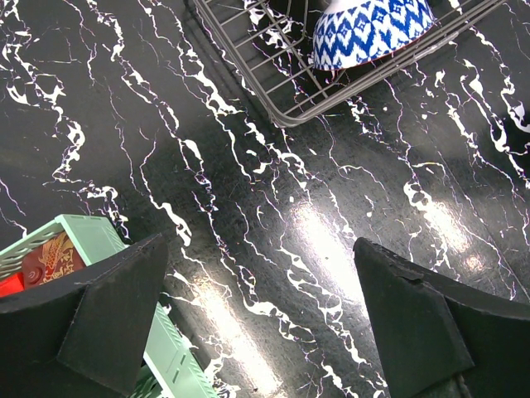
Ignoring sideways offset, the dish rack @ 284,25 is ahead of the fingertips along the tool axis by 32.1 cm.
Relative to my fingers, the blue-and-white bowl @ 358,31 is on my right.
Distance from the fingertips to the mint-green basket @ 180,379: 20.0 cm.
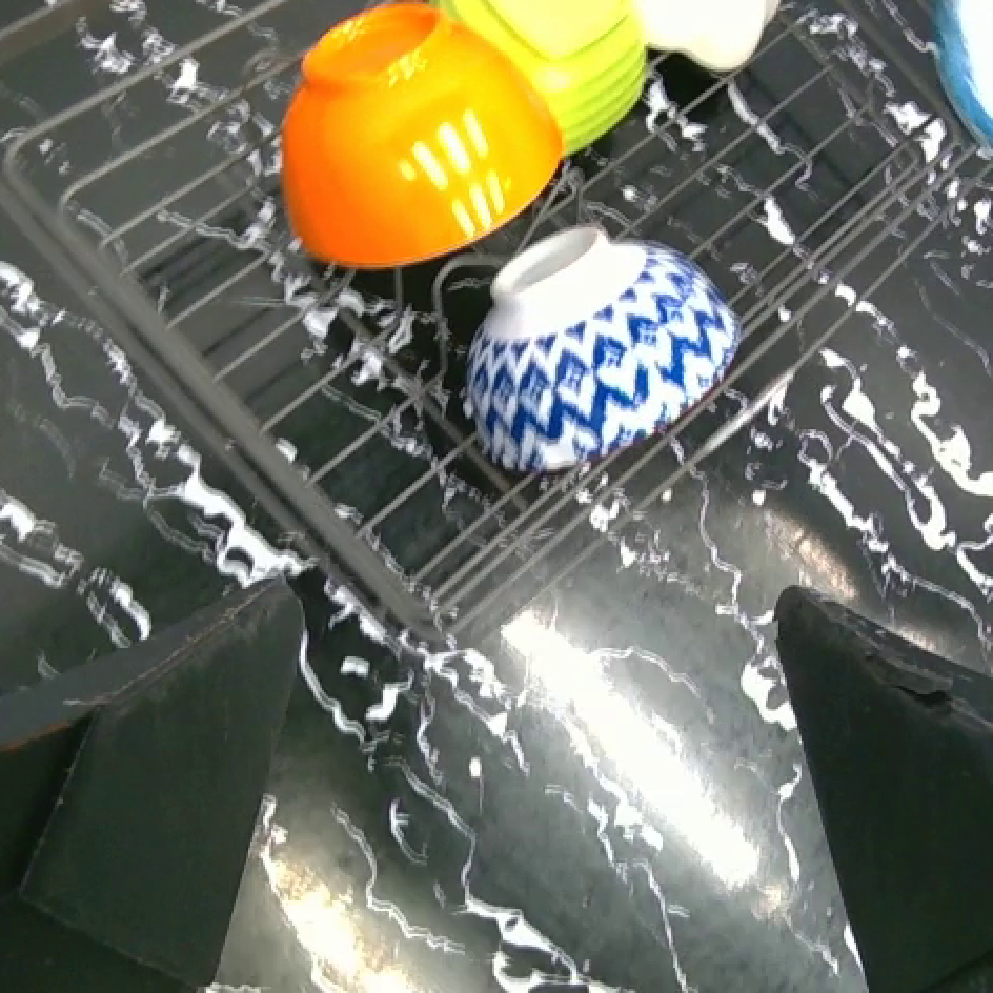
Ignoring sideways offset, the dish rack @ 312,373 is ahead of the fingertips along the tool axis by 20.4 cm.
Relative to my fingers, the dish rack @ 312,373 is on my left.
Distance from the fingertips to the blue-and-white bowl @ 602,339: 16.0 cm.
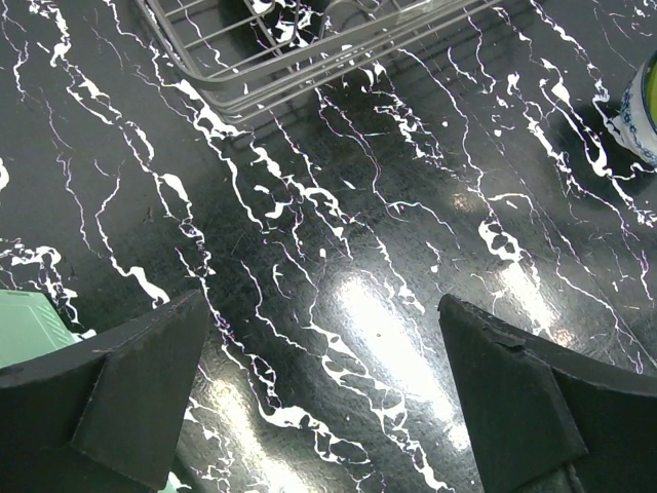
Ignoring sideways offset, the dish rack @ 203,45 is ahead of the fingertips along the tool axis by 25.4 cm.
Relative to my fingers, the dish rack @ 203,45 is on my left.
